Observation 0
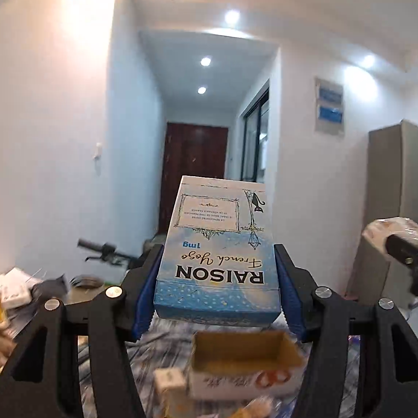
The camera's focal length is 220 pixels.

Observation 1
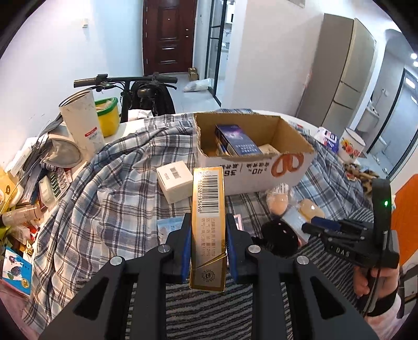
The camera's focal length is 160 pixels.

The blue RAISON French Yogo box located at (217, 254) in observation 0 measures 5 cm across.
